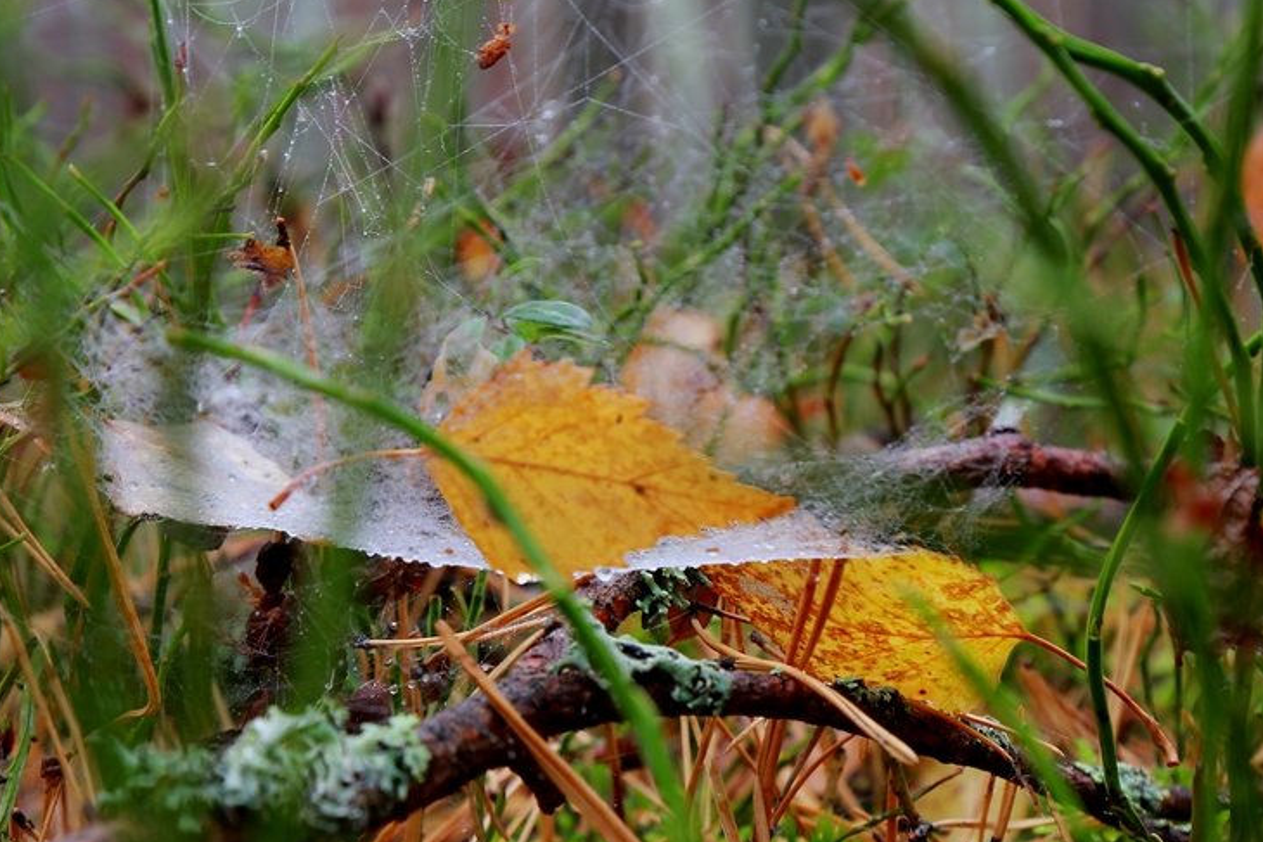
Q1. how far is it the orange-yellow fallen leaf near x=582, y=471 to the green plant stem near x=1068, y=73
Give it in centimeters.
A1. 6.8

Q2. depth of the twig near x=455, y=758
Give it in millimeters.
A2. 163

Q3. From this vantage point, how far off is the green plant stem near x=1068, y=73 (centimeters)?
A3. 16.2

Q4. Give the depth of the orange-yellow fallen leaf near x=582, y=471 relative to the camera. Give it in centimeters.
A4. 18.9

